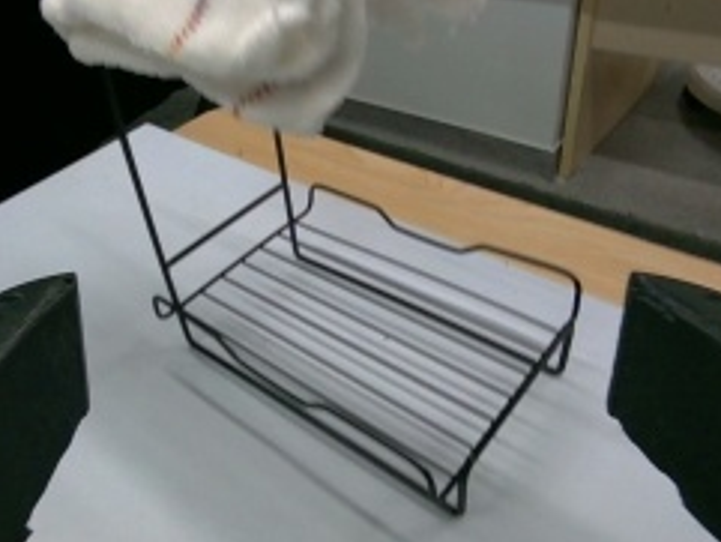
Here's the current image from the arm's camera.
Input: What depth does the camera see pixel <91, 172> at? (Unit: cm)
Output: Depth: 58.4 centimeters.
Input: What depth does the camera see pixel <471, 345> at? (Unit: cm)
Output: Estimated at 39.7 centimeters.
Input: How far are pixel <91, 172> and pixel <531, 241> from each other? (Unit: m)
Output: Around 0.394 meters.
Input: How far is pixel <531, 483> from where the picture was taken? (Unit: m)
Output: Depth: 0.327 meters.
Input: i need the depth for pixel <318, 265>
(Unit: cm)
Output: It's roughly 46.0 centimeters from the lens.
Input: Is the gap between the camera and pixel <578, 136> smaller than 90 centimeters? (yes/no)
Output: No.
